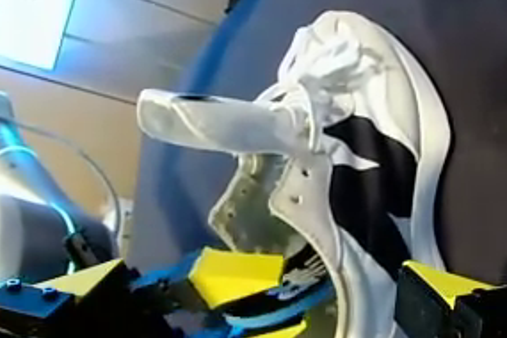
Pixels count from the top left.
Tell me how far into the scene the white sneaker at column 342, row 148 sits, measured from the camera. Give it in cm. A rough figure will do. 19
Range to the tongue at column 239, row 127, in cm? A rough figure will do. 18
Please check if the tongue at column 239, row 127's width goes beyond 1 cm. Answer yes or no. Yes.
